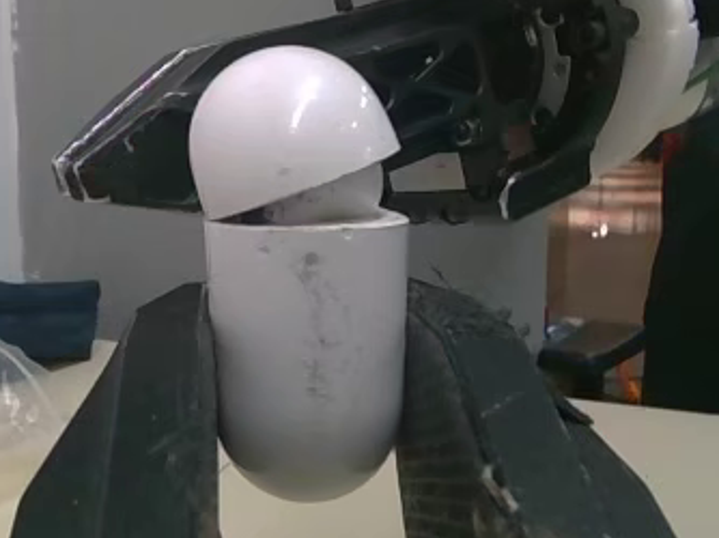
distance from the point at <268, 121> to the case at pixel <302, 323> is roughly 2 centimetres
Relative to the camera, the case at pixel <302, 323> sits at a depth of 8 centimetres.
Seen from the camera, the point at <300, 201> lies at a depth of 8 centimetres.
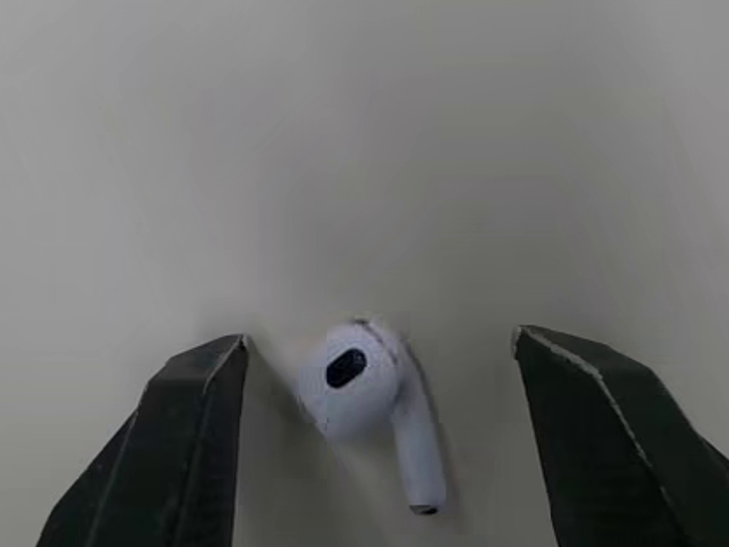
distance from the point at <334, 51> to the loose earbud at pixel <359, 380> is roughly 5 centimetres
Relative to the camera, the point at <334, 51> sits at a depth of 9 centimetres.
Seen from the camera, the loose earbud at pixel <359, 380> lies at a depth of 10 centimetres.
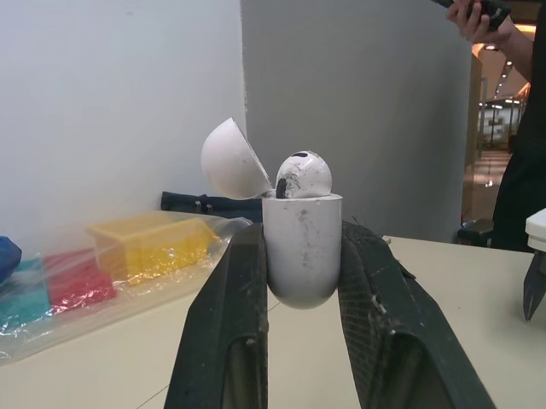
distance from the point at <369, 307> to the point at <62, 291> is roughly 43 centimetres
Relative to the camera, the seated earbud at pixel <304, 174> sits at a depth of 8 centimetres.
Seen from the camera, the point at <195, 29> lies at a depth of 78 centimetres.
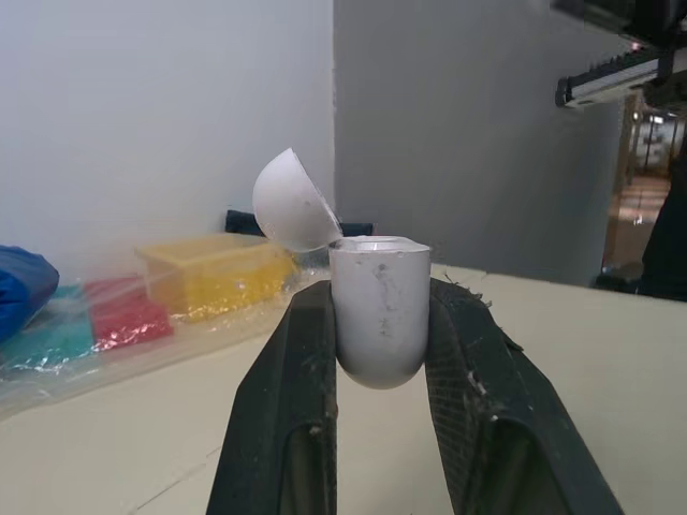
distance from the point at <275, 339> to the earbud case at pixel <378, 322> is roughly 2 centimetres
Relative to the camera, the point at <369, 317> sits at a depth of 8 centimetres.
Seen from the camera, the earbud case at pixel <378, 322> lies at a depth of 8 centimetres.
